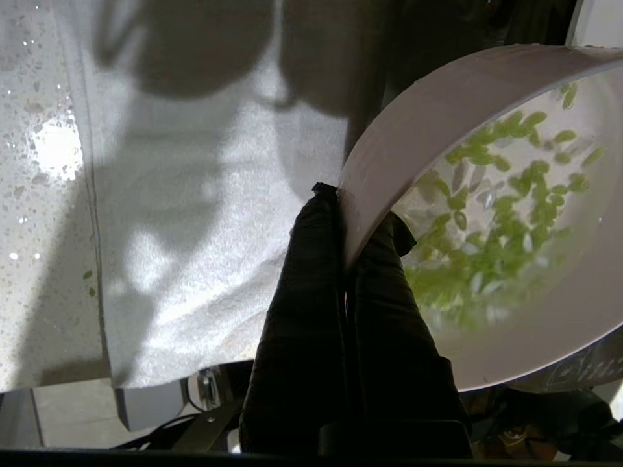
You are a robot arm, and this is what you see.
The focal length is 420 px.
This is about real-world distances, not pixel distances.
the point at [12, 346] → the point at [35, 97] length: 195 mm
greater camera distance (the point at [35, 97], the point at [12, 346]): the point at [12, 346]
sensor-to-point at [19, 111] distance: 264 mm
depth at the point at [590, 322]: 163 mm
